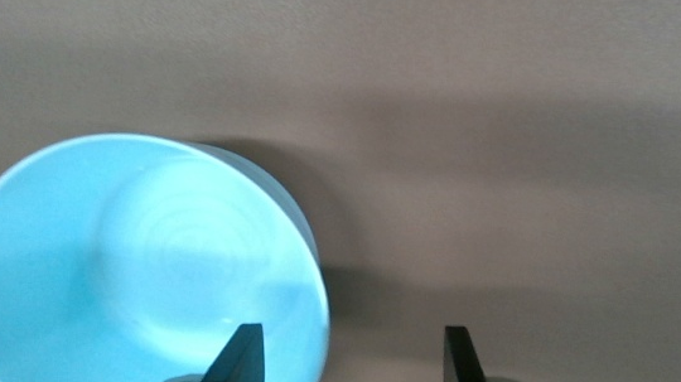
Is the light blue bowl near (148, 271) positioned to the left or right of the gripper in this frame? Left
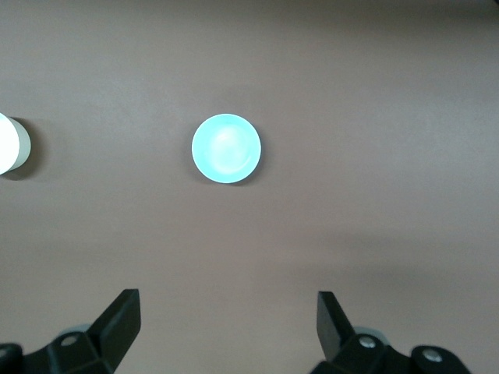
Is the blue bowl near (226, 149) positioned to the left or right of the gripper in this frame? Left
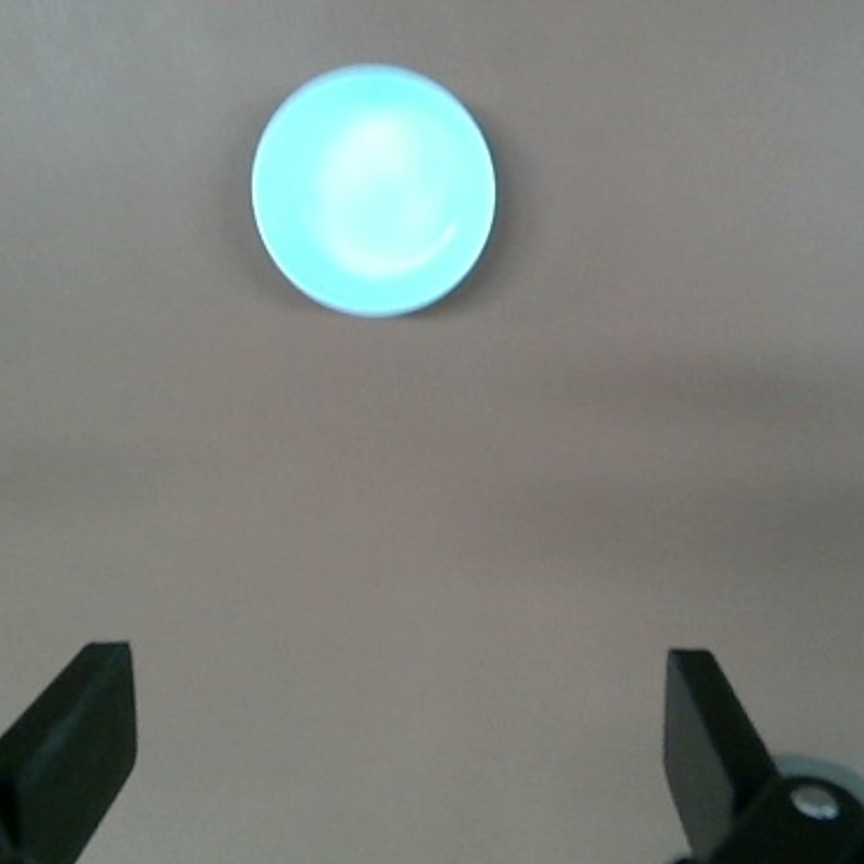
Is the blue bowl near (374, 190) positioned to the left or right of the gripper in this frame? Left
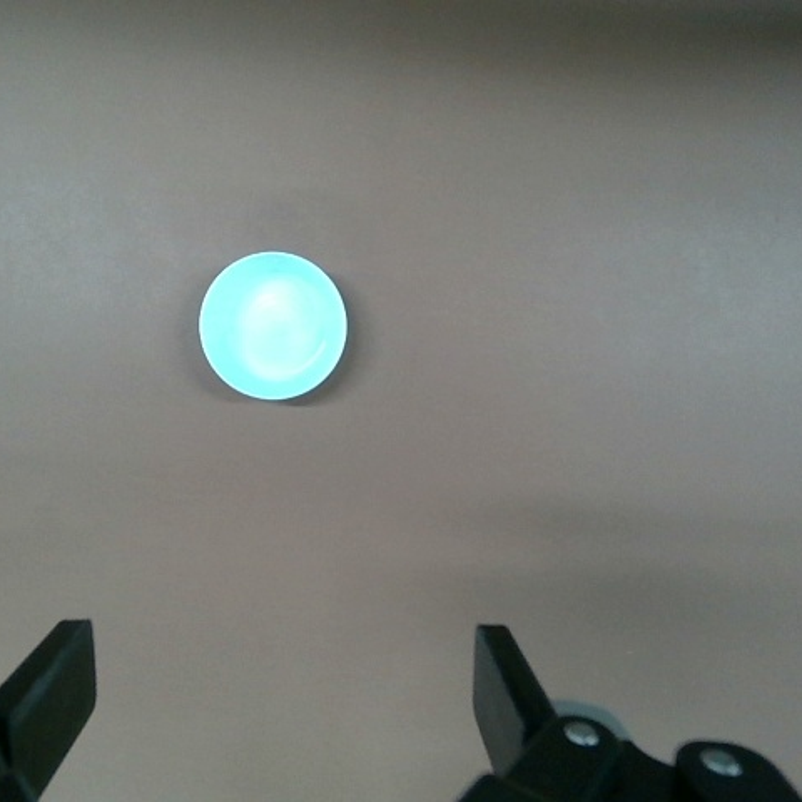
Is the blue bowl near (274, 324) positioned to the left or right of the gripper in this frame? Left
